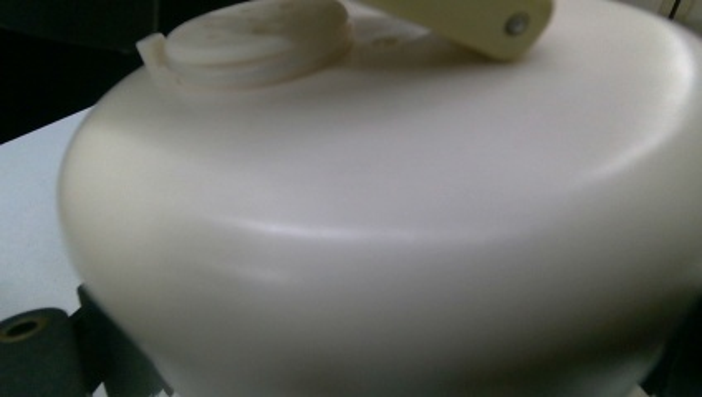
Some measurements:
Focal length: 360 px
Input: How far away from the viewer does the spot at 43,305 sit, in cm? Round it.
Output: Estimated at 17cm.
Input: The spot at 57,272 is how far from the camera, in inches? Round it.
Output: Estimated at 7in.
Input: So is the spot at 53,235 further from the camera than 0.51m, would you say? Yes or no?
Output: No
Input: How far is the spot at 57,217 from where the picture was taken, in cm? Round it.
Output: 23cm, roughly.
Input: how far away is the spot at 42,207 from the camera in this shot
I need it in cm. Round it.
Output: Estimated at 24cm.
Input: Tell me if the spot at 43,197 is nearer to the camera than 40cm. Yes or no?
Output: Yes
